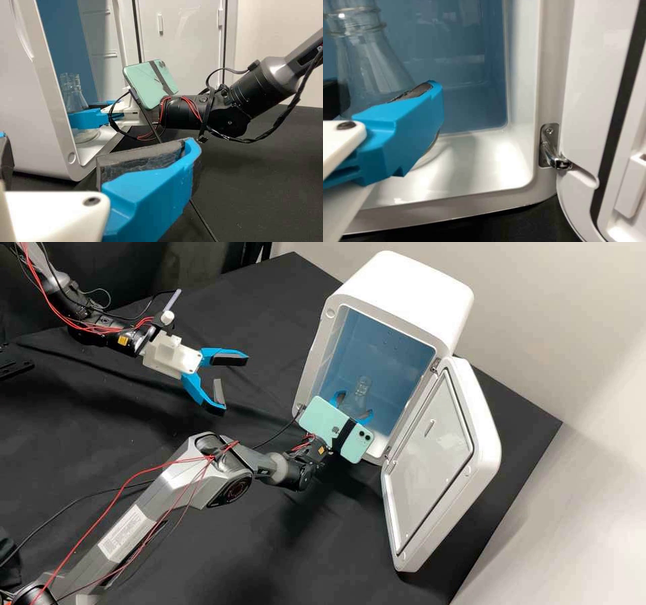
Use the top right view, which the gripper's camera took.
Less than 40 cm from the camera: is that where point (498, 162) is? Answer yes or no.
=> Yes
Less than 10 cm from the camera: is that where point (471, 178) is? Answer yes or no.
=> No
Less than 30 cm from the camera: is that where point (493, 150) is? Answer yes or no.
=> Yes
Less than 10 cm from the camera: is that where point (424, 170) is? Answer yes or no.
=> No
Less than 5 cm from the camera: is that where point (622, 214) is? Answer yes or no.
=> No
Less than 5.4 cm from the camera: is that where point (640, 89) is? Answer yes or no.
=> No
